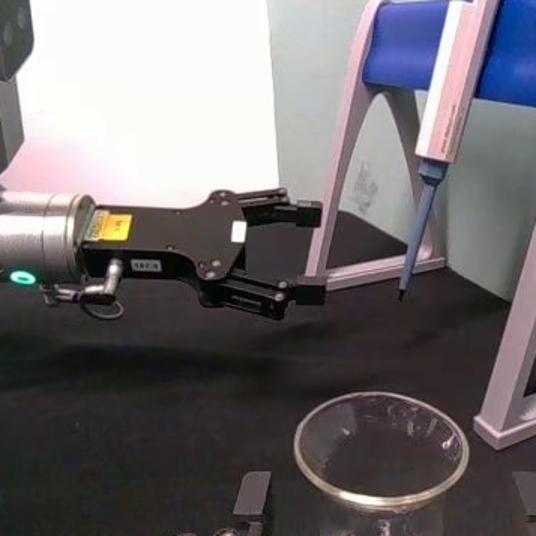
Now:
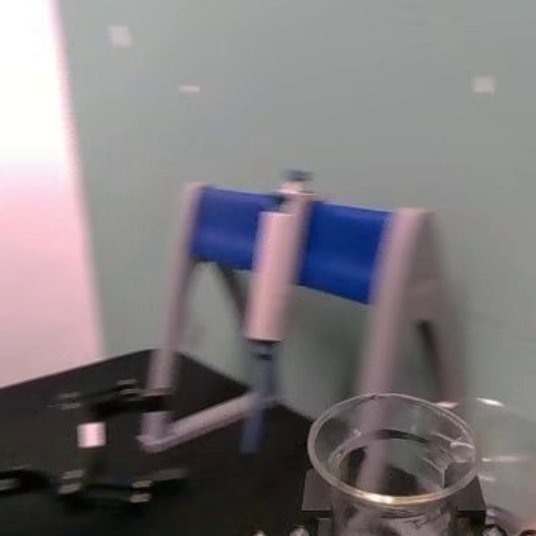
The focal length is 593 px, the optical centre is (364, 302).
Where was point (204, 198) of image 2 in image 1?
[381, 15]
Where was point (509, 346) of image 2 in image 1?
out of view
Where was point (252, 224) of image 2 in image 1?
[432, 33]
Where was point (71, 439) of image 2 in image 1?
[223, 234]
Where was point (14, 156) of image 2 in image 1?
[207, 8]
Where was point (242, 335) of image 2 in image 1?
[412, 192]
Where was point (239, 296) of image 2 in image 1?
[411, 138]
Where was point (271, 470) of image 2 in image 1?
[426, 323]
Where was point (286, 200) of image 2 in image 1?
out of view
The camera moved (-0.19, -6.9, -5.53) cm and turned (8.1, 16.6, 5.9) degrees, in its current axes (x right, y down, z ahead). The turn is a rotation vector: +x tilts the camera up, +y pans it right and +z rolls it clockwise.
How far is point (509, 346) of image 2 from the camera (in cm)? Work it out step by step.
Same point in image 1: out of view, so can't triangulate
Estimated depth ≈ 48.3 cm
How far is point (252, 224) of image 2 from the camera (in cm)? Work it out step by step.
Same point in image 1: (432, 33)
Lens distortion: small
Without the rotation = (432, 33) rotated by (-8.1, -16.6, -5.9) degrees = (237, 129)
Disparity in y = 129 - 224 = -95 px
Pixels from centre = 129 - 302 = -173 px
Depth = (focal length * move down - pixels from centre * move ahead) / disparity = (593 * (-6.9) - (-173) * (-5.53)) / (-95) = (-4091.7 - 956.69) / (-95) = -5048.39 / (-95) = 53.1 cm
